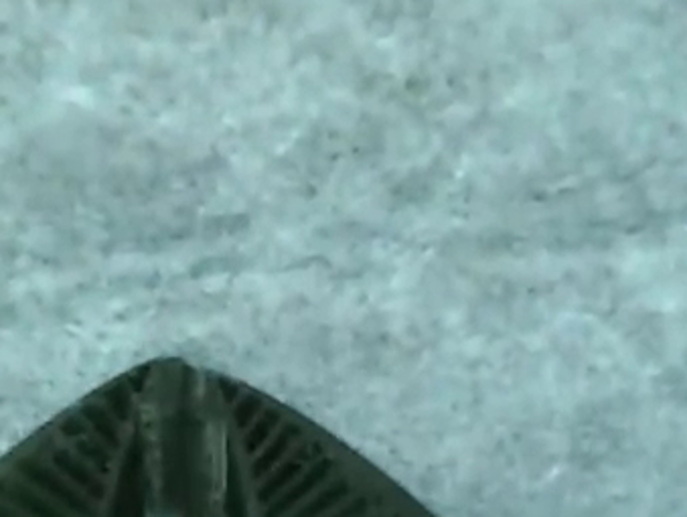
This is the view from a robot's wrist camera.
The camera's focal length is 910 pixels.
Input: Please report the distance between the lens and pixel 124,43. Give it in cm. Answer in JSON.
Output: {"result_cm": 11.1}
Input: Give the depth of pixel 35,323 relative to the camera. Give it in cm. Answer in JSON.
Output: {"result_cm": 11.5}
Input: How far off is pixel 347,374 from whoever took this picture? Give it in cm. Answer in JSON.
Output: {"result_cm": 11.8}
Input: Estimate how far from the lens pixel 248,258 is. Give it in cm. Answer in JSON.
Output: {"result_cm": 11.6}
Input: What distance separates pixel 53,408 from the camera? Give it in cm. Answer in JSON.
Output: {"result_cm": 11.7}
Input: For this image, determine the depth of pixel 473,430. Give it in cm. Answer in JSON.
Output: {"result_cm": 12.0}
